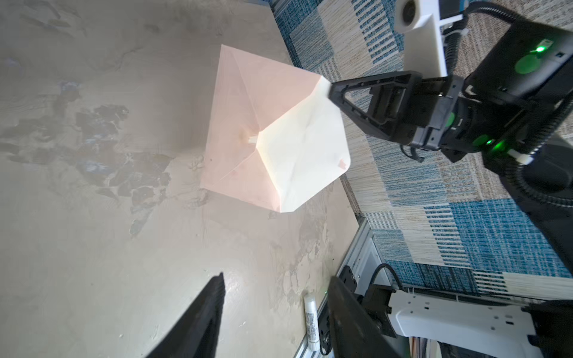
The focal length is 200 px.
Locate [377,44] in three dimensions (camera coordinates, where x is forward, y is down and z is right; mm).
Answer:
(516, -311, 263)

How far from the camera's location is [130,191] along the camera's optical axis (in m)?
0.279

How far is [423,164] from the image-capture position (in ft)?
1.821

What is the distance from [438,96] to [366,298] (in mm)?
426

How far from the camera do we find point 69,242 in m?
0.232

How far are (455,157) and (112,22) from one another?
1.732 feet

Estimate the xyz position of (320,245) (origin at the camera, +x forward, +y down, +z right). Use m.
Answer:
(0.532, 0.180, 0.121)

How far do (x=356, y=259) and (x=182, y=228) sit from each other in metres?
0.543

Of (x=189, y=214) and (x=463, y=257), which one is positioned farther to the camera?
(x=463, y=257)

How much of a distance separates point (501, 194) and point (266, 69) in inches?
24.72

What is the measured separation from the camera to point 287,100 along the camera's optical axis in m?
0.210

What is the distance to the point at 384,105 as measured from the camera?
8.53 inches

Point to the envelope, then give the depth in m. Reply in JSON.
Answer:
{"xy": [272, 139], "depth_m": 0.219}

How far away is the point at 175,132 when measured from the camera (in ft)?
1.099

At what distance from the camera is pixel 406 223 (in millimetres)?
652

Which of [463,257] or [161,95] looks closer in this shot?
[161,95]

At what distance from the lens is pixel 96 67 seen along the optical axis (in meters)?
0.280

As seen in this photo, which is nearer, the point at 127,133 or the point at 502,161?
the point at 502,161
